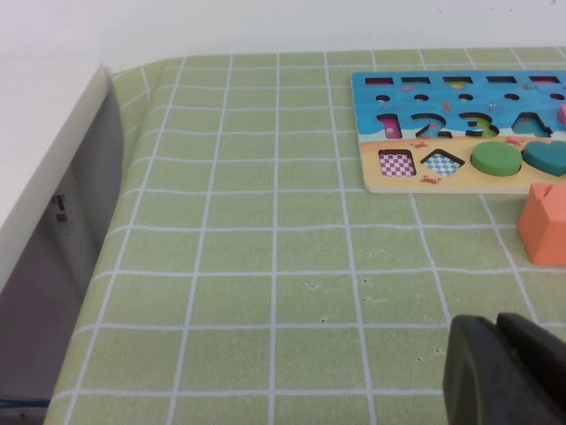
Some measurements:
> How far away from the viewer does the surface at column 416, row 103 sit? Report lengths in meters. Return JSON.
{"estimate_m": 0.461}
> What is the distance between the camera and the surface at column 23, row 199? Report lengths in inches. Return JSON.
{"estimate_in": 14.9}
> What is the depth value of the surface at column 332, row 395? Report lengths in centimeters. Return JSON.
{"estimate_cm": 25.8}
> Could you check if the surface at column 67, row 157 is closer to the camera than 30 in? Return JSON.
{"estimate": true}
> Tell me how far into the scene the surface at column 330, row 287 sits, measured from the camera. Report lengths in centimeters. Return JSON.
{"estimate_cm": 31.0}
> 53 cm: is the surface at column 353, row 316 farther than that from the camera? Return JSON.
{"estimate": false}
